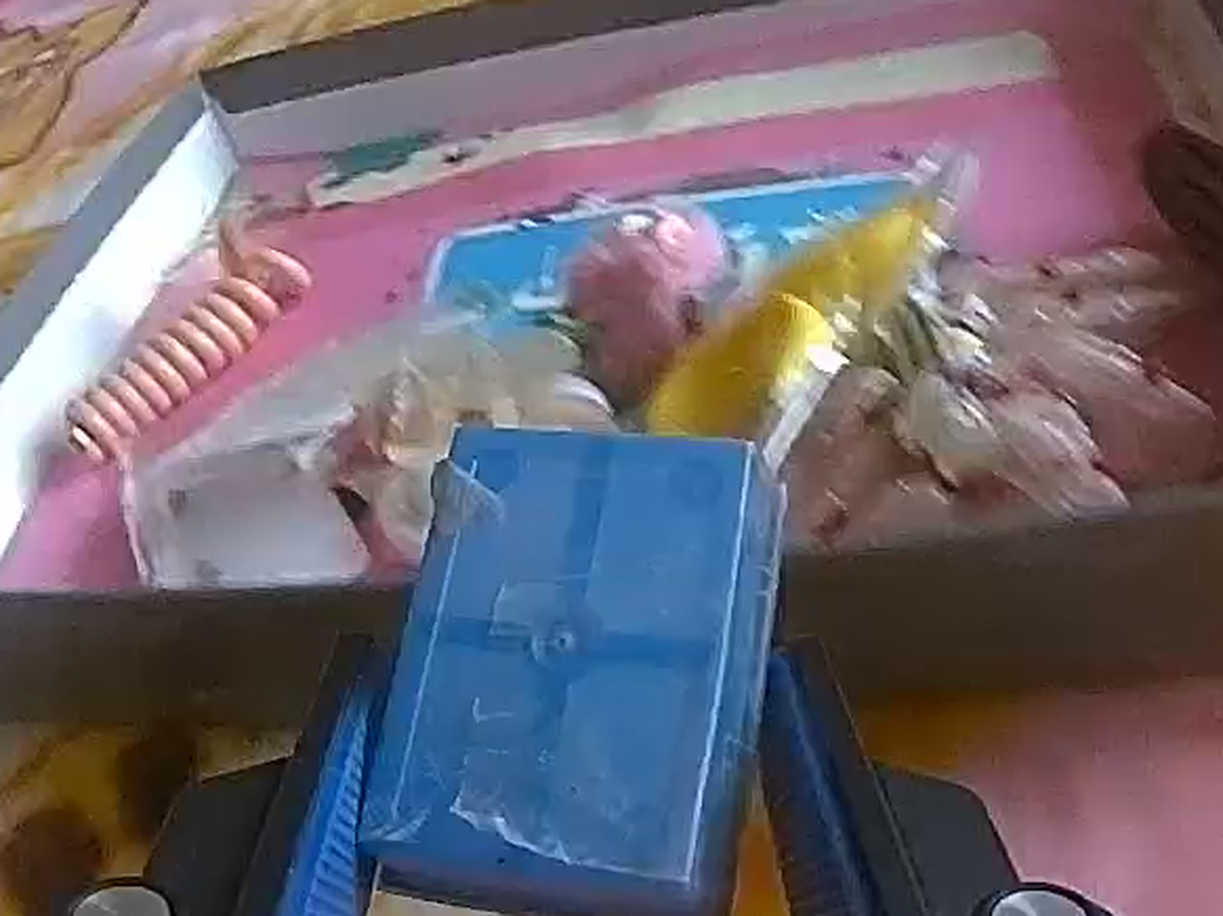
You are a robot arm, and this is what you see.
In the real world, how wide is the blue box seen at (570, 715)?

3.0 cm.

